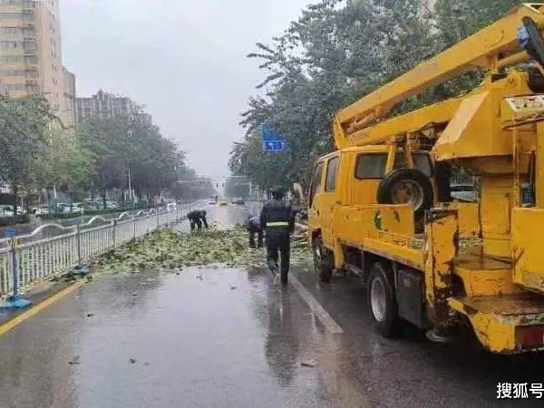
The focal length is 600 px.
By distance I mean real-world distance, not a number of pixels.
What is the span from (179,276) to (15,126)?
78.4 feet

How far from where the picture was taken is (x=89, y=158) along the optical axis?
180ft

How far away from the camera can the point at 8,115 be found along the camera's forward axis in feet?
104

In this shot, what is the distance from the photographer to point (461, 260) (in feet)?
17.0

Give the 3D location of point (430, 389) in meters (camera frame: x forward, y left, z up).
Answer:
(4.84, -1.27, -1.48)

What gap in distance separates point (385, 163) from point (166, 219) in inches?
970

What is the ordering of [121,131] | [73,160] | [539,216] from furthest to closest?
[121,131]
[73,160]
[539,216]

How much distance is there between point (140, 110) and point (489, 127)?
6746 centimetres

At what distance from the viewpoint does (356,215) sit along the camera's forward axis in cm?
744

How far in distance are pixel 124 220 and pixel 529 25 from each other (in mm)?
16390

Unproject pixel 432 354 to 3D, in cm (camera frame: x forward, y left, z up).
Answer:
(583, -155, -145)

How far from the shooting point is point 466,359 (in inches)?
223

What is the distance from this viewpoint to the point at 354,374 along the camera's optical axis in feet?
17.2

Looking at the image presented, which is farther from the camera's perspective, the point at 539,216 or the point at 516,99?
the point at 516,99

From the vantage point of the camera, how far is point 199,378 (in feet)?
17.1

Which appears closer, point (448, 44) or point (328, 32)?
point (448, 44)

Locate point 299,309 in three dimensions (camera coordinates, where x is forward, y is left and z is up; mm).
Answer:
(8267, -378, -1443)

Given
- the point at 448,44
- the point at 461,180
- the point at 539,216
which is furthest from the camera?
the point at 448,44

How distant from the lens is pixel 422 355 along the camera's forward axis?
229 inches

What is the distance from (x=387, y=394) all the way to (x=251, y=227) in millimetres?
13138

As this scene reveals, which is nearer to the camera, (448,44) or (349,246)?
(349,246)

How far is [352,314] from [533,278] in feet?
12.8

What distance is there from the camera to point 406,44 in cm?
1628
